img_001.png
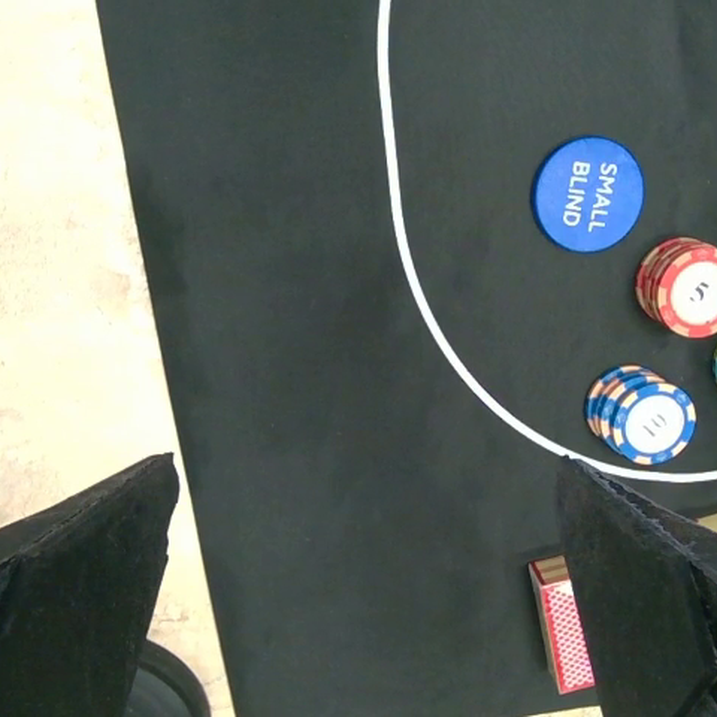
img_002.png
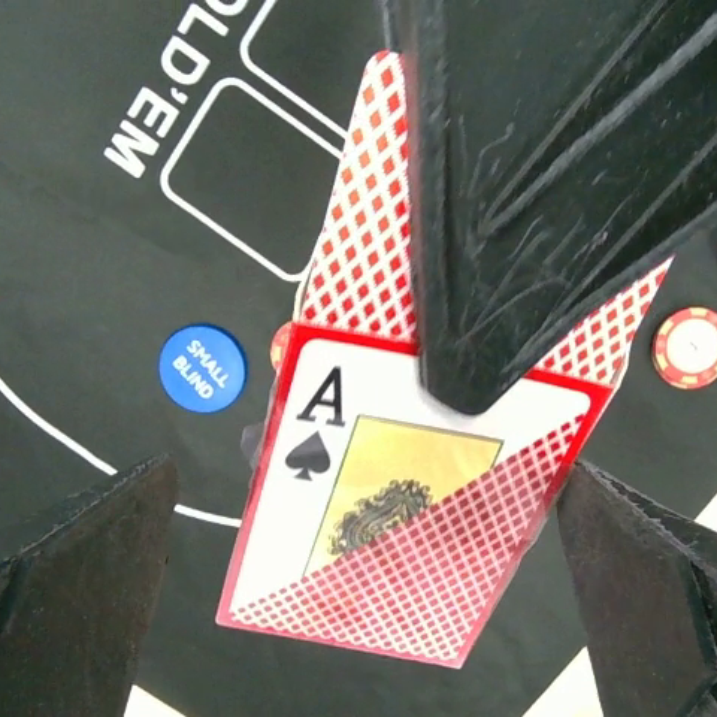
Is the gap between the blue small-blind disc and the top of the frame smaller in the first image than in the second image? yes
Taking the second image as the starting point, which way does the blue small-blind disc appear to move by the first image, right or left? right
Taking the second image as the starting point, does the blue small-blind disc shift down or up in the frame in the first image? up
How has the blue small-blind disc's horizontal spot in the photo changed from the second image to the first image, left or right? right
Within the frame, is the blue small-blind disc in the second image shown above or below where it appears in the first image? below
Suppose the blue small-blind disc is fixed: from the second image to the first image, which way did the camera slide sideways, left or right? left
